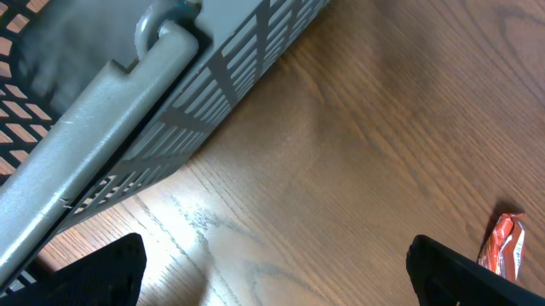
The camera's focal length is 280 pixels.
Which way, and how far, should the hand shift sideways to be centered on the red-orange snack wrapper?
It's 27.0 cm to the right.
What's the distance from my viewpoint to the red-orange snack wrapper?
I'd say 32.6 cm.
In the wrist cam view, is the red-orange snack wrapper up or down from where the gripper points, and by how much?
Jog 18.3 cm down.
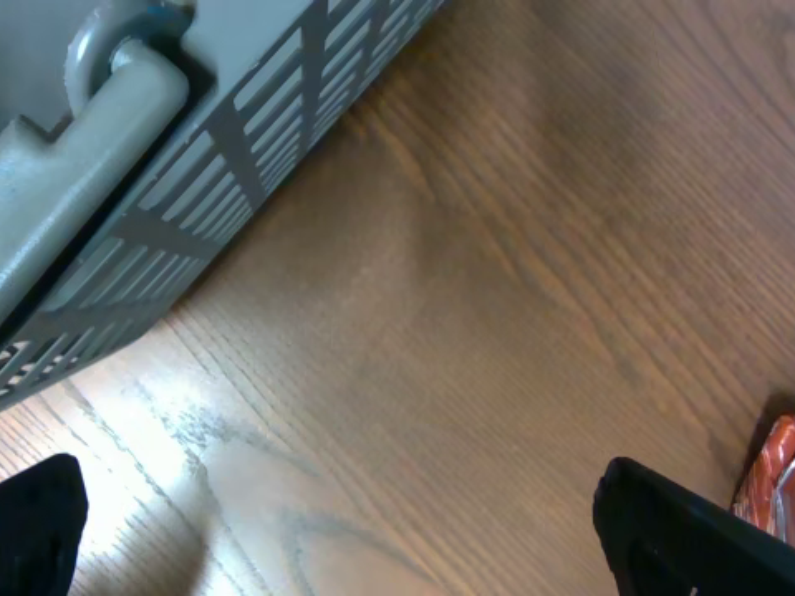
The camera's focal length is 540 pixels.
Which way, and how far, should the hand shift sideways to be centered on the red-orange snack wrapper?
It's 27.0 cm to the right.
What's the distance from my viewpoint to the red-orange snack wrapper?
I'd say 32.6 cm.
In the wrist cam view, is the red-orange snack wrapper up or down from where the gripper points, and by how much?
Jog 18.4 cm down.
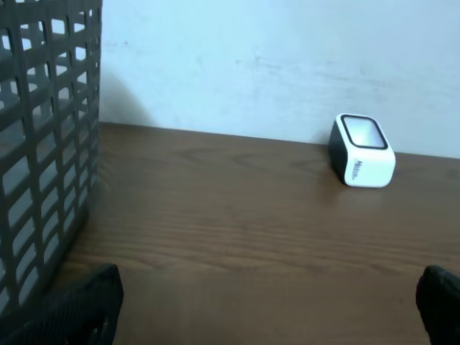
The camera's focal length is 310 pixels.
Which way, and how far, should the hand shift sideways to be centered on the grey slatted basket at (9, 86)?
It's 13.7 cm to the left.
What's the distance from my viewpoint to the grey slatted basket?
I'd say 16.4 cm.
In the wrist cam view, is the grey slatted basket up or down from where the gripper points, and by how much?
Jog 4.1 cm up.
